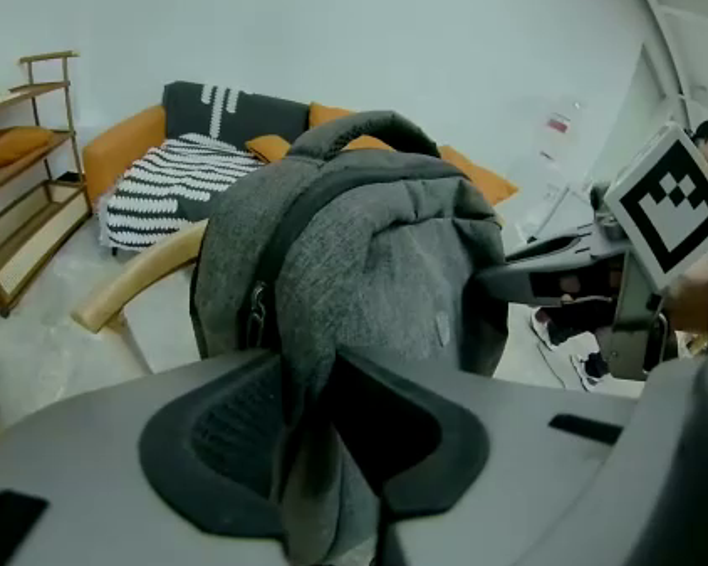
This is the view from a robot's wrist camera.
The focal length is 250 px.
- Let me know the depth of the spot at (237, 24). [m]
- 0.804 m.
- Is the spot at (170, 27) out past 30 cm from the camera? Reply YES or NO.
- YES.
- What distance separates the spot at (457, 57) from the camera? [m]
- 1.222 m.
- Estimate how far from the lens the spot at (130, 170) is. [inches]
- 27.7 in.
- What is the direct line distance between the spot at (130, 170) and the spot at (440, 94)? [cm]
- 183.8 cm.
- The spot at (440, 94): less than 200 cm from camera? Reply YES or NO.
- YES.
